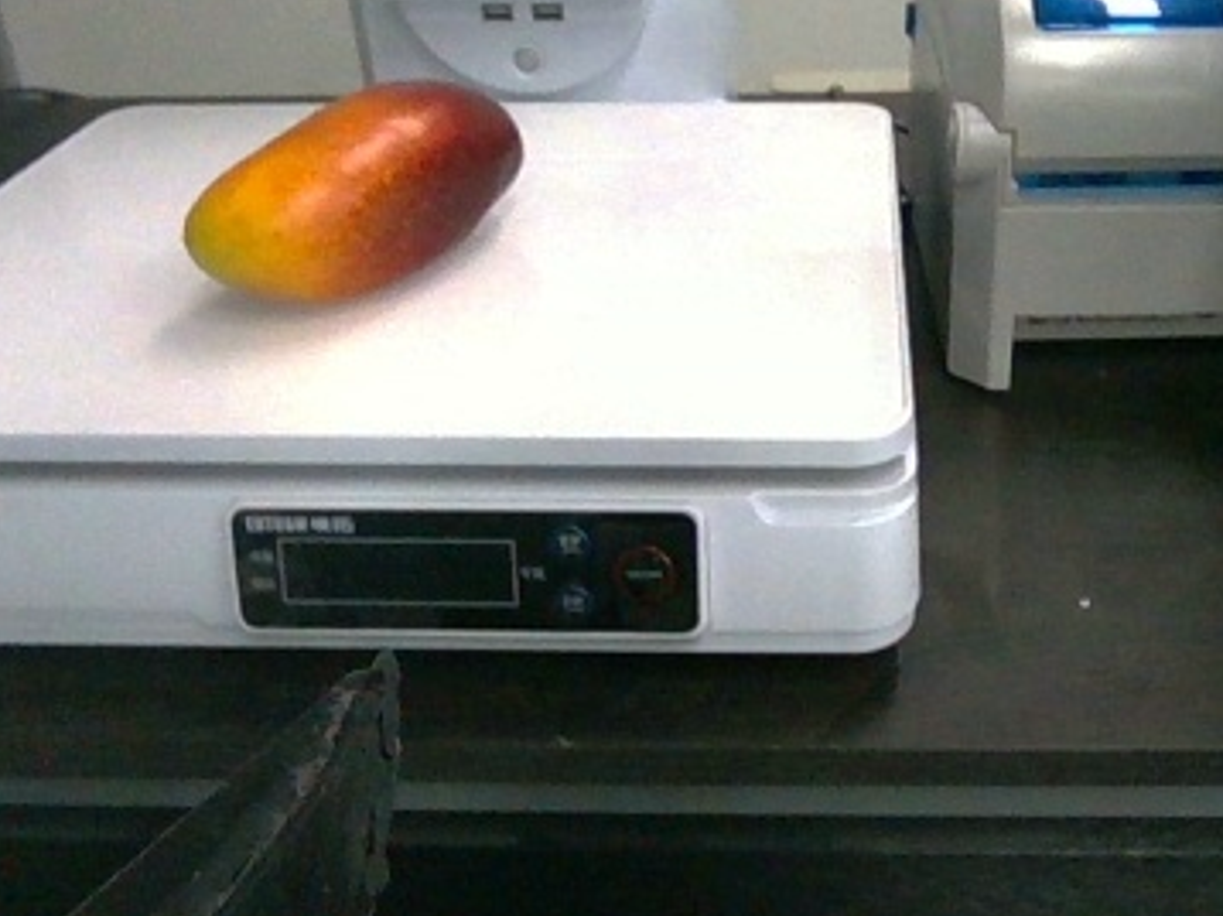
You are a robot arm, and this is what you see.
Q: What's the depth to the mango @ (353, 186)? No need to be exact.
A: 422 millimetres, roughly.
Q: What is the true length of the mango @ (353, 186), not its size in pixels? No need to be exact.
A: Probably 109 millimetres.
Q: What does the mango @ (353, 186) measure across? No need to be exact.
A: 59 millimetres wide.
